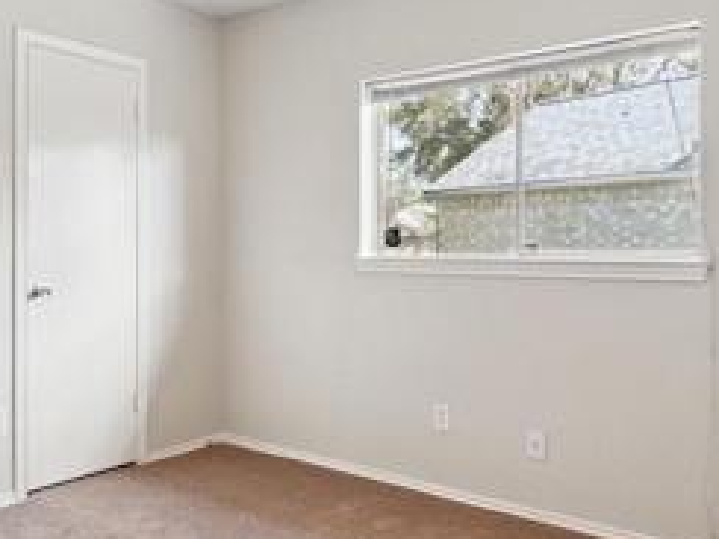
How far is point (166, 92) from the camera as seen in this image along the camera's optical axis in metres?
3.89

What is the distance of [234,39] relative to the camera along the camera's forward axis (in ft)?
13.6

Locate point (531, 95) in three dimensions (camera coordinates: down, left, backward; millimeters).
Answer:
(-752, -715, -3302)

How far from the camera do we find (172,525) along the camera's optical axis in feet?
9.79

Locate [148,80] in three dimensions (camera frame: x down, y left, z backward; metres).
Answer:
(-0.98, 1.11, -3.78)

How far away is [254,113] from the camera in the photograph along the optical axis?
13.4 feet

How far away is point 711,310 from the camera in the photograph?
2815 millimetres

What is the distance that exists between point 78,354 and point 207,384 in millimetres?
905

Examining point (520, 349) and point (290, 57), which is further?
point (290, 57)

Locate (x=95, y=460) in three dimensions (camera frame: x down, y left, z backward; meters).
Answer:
(0.92, 1.30, -3.58)

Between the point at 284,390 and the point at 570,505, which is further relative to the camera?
the point at 284,390

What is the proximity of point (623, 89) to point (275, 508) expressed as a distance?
2.22 metres

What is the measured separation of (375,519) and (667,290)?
4.74 ft

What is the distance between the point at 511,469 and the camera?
3297 millimetres

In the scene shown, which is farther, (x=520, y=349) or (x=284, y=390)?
(x=284, y=390)

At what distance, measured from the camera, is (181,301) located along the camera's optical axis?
13.2 feet

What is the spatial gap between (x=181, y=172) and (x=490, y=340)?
1867 mm

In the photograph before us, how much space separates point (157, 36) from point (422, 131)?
1.49 metres

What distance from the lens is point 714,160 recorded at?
2807 mm

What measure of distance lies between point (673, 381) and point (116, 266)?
2.50m

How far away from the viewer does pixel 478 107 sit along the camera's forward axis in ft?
11.4
